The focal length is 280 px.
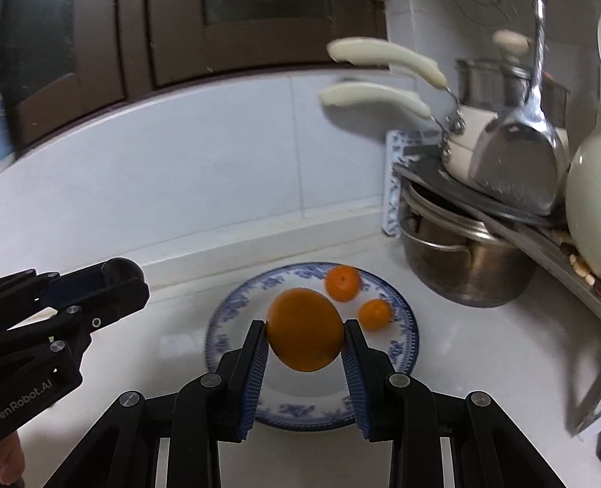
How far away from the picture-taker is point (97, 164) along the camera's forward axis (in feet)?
0.853

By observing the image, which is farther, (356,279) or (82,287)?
(356,279)

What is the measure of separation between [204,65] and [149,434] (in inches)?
15.10

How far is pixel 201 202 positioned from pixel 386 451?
33.1 cm

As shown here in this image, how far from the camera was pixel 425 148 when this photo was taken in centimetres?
33.4

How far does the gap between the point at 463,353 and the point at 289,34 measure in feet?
1.445

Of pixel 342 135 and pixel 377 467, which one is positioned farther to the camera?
pixel 342 135

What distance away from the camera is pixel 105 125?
0.242 meters

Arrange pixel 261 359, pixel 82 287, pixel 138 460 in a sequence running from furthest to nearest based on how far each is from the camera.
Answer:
pixel 82 287
pixel 261 359
pixel 138 460

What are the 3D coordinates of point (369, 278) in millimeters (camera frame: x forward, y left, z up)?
(319, -82, -40)

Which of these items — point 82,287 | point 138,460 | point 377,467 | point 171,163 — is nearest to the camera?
point 138,460

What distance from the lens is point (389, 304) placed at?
0.284 m

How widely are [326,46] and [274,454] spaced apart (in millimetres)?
475

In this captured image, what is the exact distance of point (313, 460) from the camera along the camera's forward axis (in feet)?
0.540

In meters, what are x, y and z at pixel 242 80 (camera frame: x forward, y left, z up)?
(0.277, 0.067, 0.188)

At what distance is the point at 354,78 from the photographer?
30.2 cm

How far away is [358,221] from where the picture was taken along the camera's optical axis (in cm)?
39.8

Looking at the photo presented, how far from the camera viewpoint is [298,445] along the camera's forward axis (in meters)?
0.177

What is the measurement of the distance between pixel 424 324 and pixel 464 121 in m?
0.217

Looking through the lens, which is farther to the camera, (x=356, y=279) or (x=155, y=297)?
(x=155, y=297)

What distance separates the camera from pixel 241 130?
0.301 m

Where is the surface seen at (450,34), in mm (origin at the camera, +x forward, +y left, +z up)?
(278, -218, 310)

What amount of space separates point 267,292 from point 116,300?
0.219 m
